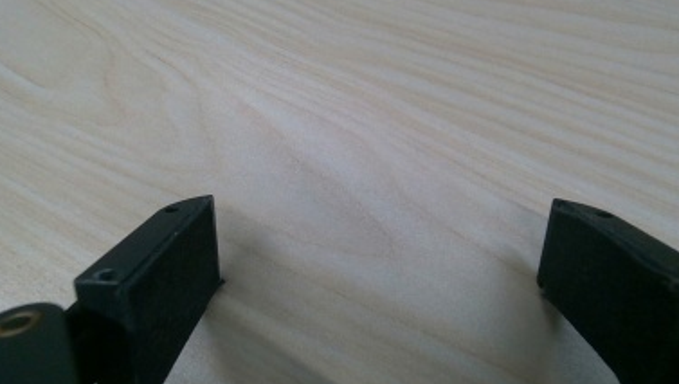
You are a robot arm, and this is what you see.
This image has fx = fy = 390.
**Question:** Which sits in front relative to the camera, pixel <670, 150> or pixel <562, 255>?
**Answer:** pixel <562, 255>

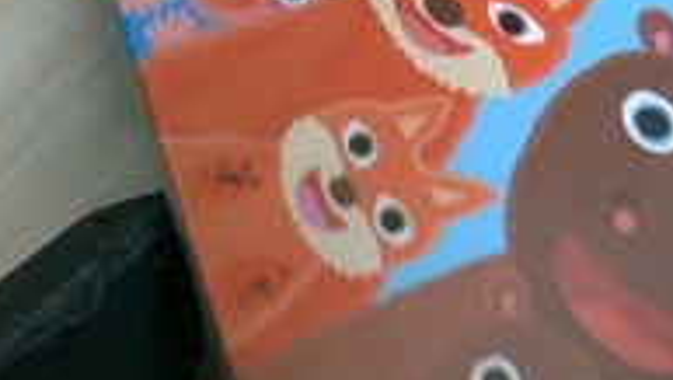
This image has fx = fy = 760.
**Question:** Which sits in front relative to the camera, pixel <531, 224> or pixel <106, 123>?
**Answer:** pixel <531, 224>

